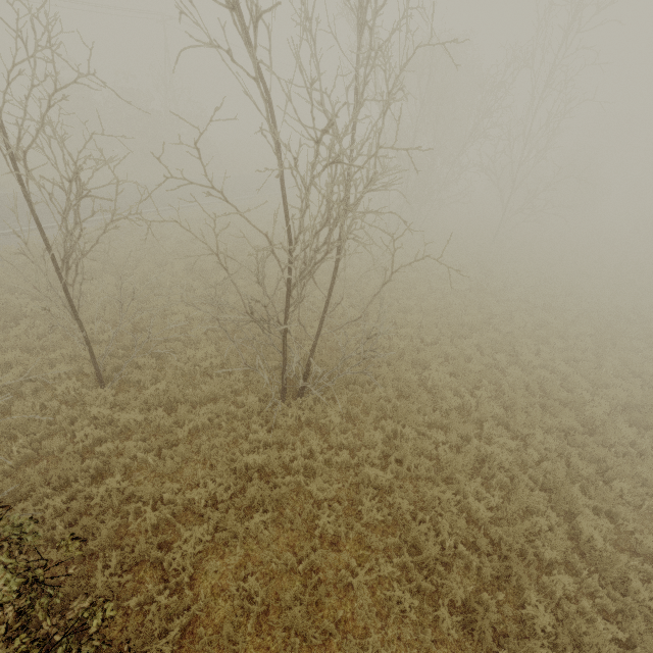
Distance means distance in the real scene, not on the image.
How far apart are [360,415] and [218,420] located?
383 cm

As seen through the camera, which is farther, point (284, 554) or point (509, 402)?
point (509, 402)

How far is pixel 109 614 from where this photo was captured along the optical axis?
13.4 feet

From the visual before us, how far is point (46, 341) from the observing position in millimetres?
10281

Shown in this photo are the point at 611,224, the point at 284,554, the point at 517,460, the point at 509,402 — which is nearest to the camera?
the point at 284,554

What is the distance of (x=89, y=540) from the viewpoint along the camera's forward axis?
5855 millimetres

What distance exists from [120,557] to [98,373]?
458 centimetres

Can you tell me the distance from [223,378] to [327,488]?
4667 mm

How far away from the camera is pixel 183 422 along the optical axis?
8375 millimetres

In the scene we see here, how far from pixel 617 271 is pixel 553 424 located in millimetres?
19377

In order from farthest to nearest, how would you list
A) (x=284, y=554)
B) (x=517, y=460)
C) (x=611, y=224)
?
(x=611, y=224) > (x=517, y=460) > (x=284, y=554)

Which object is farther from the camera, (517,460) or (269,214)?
(269,214)

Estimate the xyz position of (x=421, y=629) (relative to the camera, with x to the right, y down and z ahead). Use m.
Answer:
(1.65, 5.24, 5.65)

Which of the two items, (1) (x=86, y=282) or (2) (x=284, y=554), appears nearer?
(2) (x=284, y=554)

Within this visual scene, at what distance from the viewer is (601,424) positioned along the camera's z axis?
32.0 ft

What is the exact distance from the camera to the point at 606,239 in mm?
29125

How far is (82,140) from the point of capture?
29.3 meters

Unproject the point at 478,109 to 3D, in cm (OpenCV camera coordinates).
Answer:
(915, -1309, 1972)
